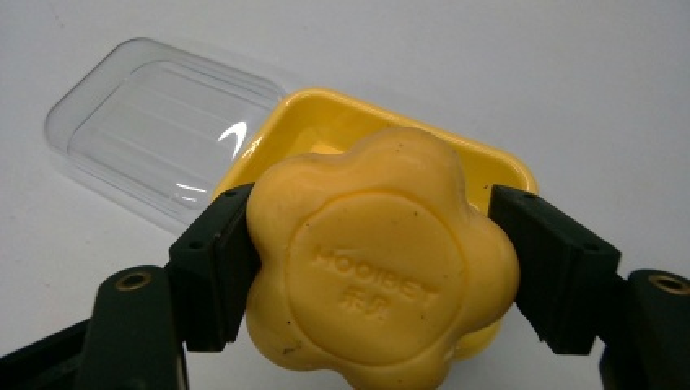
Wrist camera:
Q: what is distance of the spot at (x=645, y=83) to the camera
A rough figure will do.
A: approx. 216 millimetres
Q: How far is the spot at (x=518, y=332) from where the picture was taken? A rough figure will do.
A: approx. 159 millimetres
Q: How far does the spot at (x=370, y=252) lie from the point of view of this shot? A rough figure will do.
A: approx. 71 millimetres
Q: The spot at (x=41, y=303) farther than the spot at (x=126, y=327) by? A rough figure will do.
A: approx. 125 millimetres
